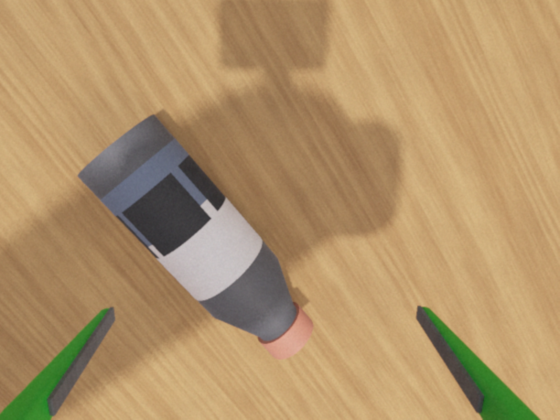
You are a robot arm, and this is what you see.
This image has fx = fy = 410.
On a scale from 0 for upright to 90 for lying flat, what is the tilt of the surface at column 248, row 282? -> 67°.
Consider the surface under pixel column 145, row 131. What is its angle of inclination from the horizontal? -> 53°.
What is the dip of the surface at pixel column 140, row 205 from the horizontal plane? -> 9°.
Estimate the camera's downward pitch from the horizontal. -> 72°.
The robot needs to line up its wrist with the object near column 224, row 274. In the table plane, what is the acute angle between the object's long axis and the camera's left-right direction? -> 52°.
